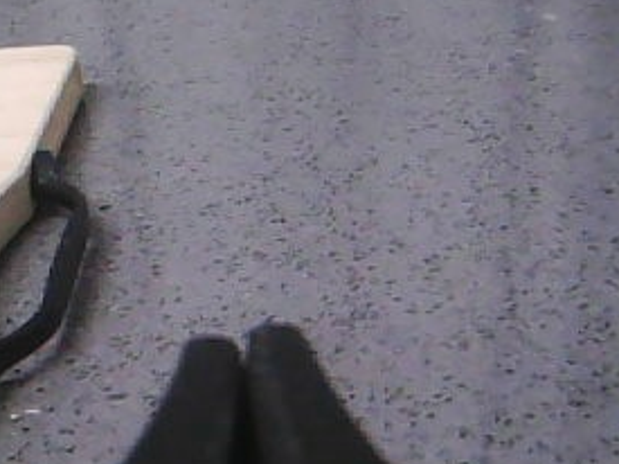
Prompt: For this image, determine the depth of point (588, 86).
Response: 379 millimetres

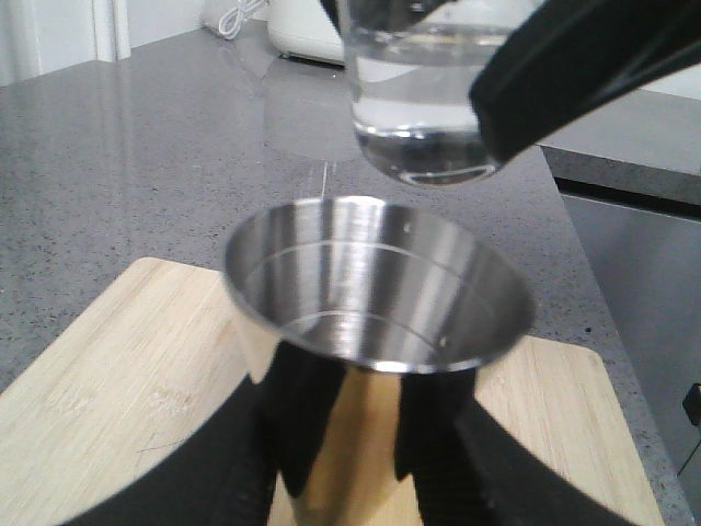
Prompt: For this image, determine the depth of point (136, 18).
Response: 849 millimetres

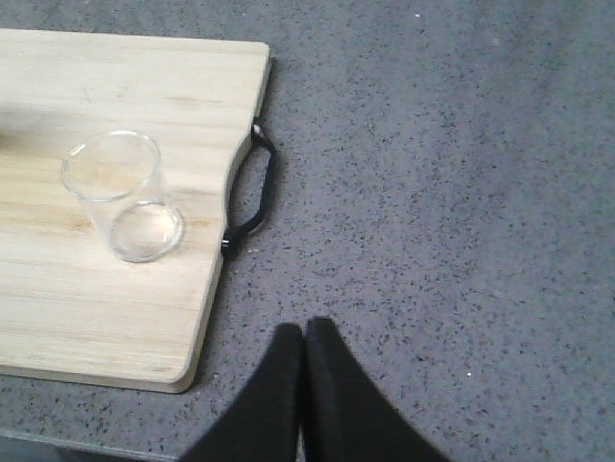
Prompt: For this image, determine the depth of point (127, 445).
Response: 262 millimetres

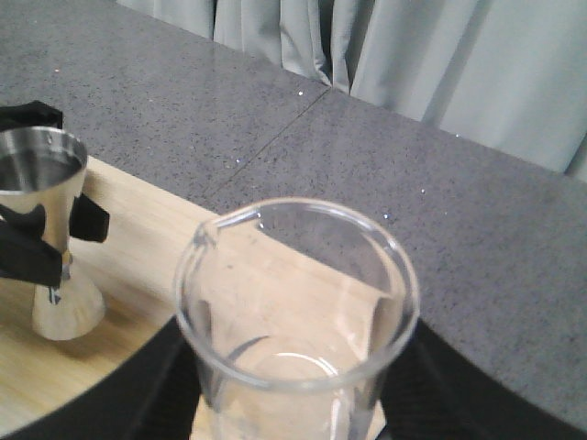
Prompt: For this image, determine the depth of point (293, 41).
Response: 623 millimetres

